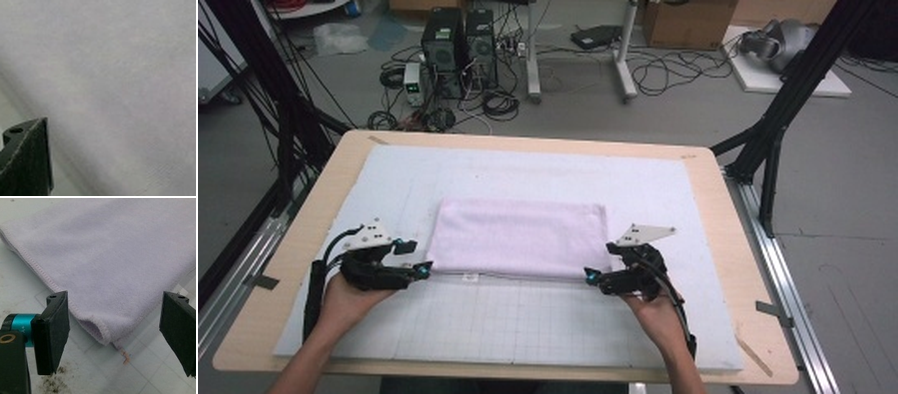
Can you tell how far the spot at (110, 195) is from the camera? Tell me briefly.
I'd estimate 14.1 centimeters.

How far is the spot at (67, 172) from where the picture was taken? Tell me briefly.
About 15.6 centimeters from the camera.

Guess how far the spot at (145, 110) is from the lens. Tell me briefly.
Roughly 17.0 centimeters from the viewpoint.

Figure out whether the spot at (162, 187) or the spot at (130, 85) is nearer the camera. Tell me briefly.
That would be the spot at (162, 187).

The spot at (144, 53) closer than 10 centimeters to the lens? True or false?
False.

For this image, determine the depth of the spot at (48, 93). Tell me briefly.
Around 17.9 centimeters.

